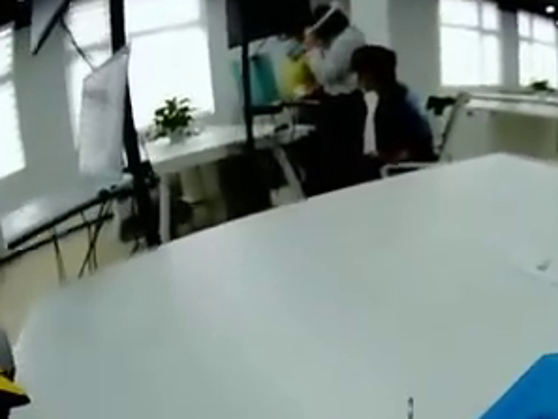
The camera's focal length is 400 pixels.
I need the depth offset of the surface at x=449, y=61 relative to the surface at x=72, y=248, please. (Unit: centimetres)

It's 137.5 cm deeper.

What's the range from the camera to the surface at x=530, y=198, in centimetres?

It's about 60.6 cm away.

What depth does the camera see the surface at x=279, y=211 at, in centimetres?

Close to 73.0 cm.

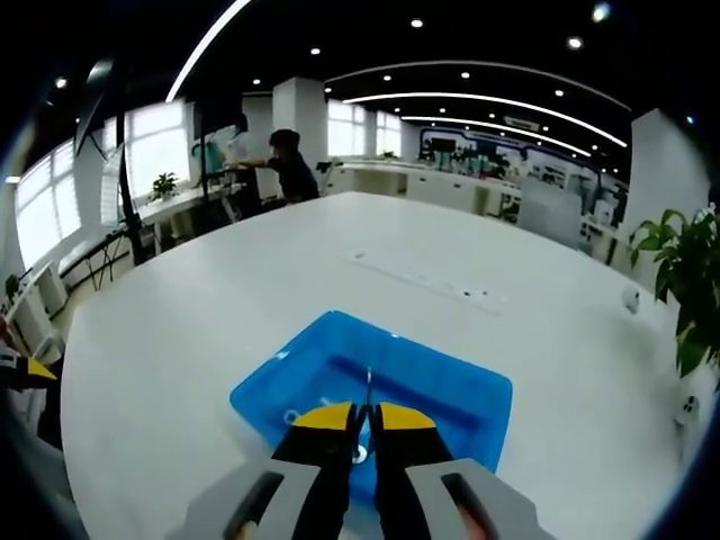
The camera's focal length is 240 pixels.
I need the depth offset of the surface at x=513, y=204 relative to the surface at x=305, y=169, please. (Unit: centimetres)

It's 187.9 cm deeper.

What's the range from the camera to the surface at x=469, y=392, in centimetres?

It's about 16.4 cm away.

What depth does the camera see the surface at x=164, y=275 at, in centimetres?

Close to 37.4 cm.

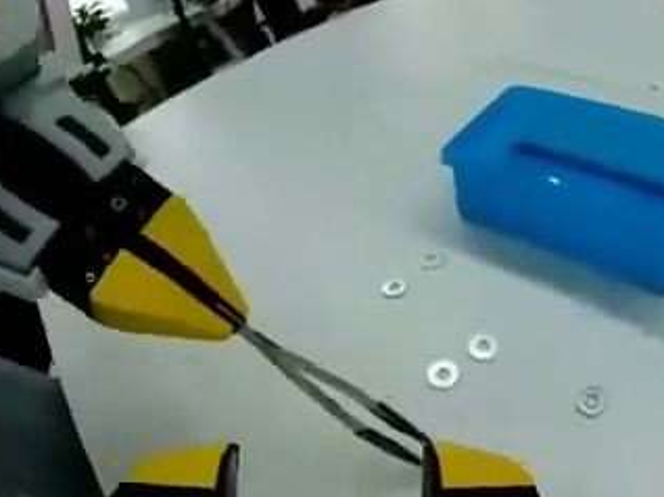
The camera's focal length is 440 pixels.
I need the depth offset of the surface at x=282, y=335 relative to the surface at x=140, y=305, please. (Unit: centimetres)

It's 13.3 cm deeper.

What's the range from the camera to the surface at x=184, y=78, in centimetres?

It's about 228.0 cm away.

What depth does the camera see the surface at x=330, y=249 at, in centimetres?

Close to 30.6 cm.

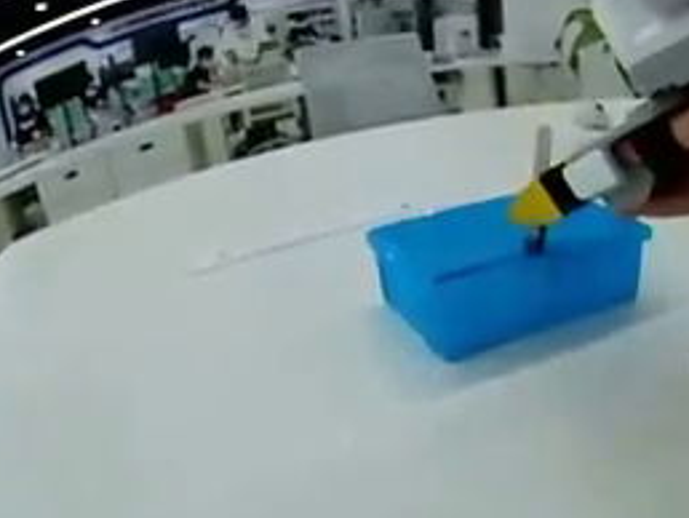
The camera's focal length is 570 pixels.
I need the depth offset of the surface at x=222, y=46 relative to the surface at x=289, y=372, please. (Unit: centimetres)

It's 464.0 cm deeper.

What's the range from the camera to the surface at x=511, y=340, in centimetres?

It's about 33.5 cm away.

What depth does the camera see the surface at x=295, y=193 at, in centimetres?

Close to 75.8 cm.

